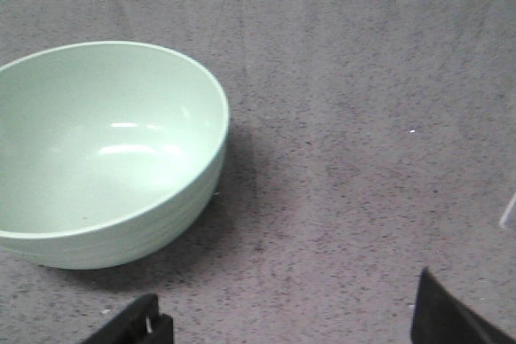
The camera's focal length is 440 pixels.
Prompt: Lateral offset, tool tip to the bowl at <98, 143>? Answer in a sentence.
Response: The lateral offset of the bowl at <98, 143> from the gripper fingertips is 16.3 cm to the left.

